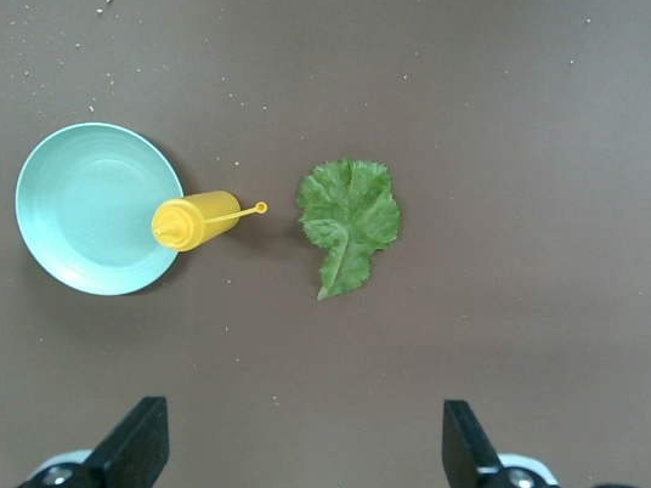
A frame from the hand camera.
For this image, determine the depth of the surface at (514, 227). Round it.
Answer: 55 centimeters
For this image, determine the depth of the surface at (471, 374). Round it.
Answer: 58 centimeters
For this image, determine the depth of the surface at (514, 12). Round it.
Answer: 51 centimeters
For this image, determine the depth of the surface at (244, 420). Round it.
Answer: 61 centimeters
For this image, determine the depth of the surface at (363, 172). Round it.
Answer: 53 centimeters
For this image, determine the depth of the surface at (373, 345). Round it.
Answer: 58 centimeters
